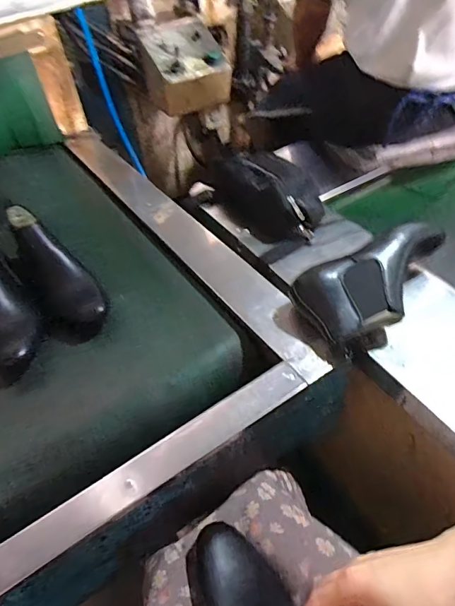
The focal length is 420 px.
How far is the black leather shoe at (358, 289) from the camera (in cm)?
63.2
